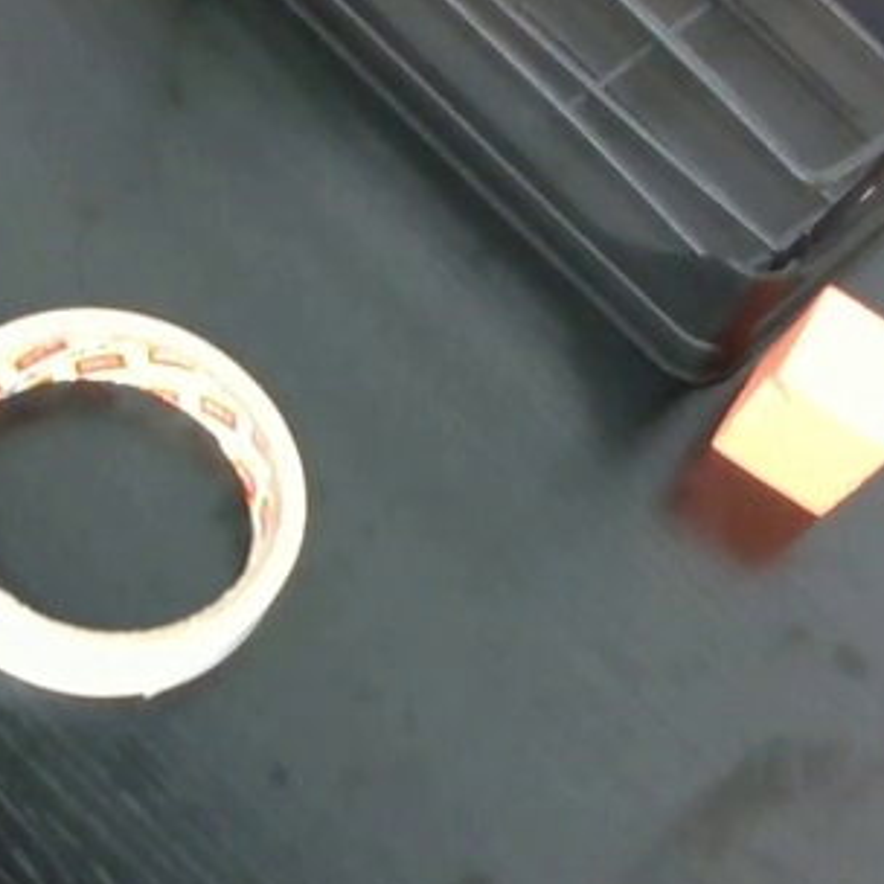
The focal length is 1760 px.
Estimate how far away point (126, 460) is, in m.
0.429
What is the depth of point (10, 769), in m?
0.389
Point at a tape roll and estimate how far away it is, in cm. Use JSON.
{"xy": [68, 344], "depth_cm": 42.1}
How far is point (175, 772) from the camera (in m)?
0.400
